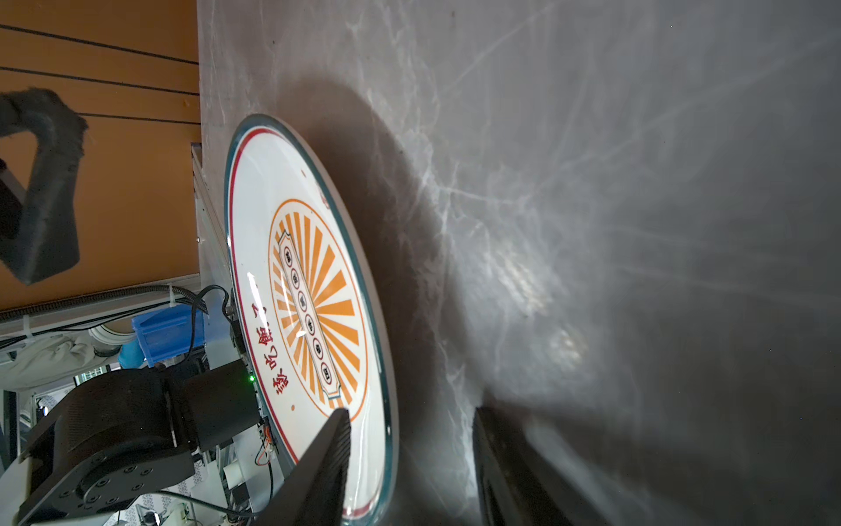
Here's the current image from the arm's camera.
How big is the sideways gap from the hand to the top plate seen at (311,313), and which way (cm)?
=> 5.6 left
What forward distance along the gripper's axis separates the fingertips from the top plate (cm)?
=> 7.8
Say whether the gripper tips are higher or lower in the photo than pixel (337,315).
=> lower
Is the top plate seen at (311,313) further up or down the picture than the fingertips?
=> up
